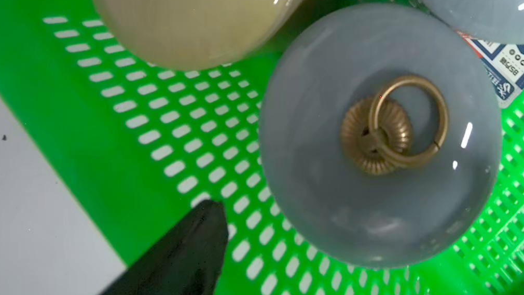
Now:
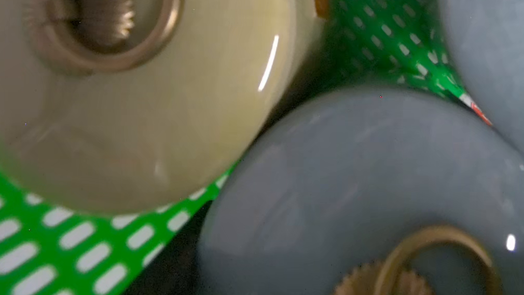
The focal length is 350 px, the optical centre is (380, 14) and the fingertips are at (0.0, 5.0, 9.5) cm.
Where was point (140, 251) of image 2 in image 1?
[209, 134]
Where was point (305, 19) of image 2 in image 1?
out of view
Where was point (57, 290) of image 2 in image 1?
[162, 143]
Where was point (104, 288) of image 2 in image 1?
[189, 149]
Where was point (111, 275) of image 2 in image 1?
[193, 143]
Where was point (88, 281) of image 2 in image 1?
[180, 143]
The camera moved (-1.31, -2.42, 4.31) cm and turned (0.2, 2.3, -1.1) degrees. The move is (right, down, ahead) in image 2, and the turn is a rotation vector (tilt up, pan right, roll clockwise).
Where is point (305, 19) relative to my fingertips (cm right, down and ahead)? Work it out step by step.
Match in image 1: out of view, so can't triangulate
Estimated depth ≈ 8.5 cm
Right of the camera = (x − centre x) × depth / focal length = (305 − 380) × 8.5 / 350 = -1.8 cm
Down from the camera = (y − centre y) × depth / focal length = (19 − 14) × 8.5 / 350 = 0.1 cm
From the fingertips = (right, down, depth) − fingertips = (-1.8, 0.1, 8.5) − (0.0, 5.0, 9.5) = (-1.8, -4.9, -1.0) cm
Between the fingers? no
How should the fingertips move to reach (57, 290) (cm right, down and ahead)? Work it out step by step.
Match in image 1: (162, 143)
Lens distortion: small
With the camera's turn undone = (162, 143) rotated by (-0.2, -2.3, 1.1) degrees = (139, 143)
Parallax in y = 143 − 290 = -147 px
Pixels from centre = 143 − 14 = 129 px
Depth = (focal length × move down − pixels from centre × move ahead) / parallax = (350 × (-2.42) − 129 × 4.31) / (-147) = (-847 − 555.99) / (-147) = -1402.99 / (-147) = 9.5 cm
Right of the camera ≈ -8.8 cm
Down from the camera ≈ 7.1 cm
From the fingertips = (right, down, depth) − fingertips = (-8.8, 7.1, 9.5) − (0.0, 5.0, 9.5) = (-8.8, 2.1, 0.0) cm
Between the fingers? no
